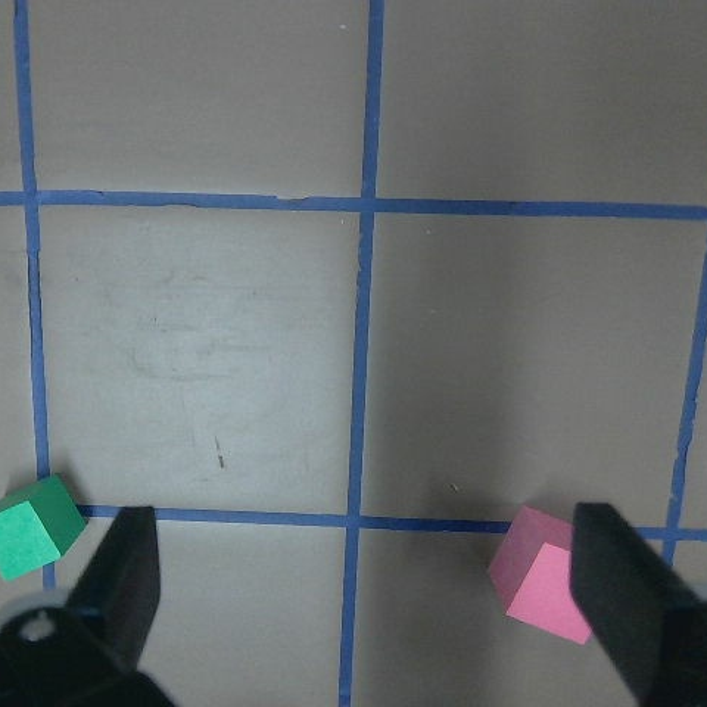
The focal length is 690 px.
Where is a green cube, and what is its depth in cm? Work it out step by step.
Pixel: (31, 526)
Opposite edges: (11, 494), (49, 561)
Size in the image = √((49 − 11)² + (561 − 494)²) = 77 px
Actual size ≈ 5.6 cm
Distance = focal length × actual size ÷ size in the image = 690 × 5.6 ÷ 77 = 50.2 cm
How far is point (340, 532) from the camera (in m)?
0.531
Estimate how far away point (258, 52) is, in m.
0.465
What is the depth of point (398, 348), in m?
0.501
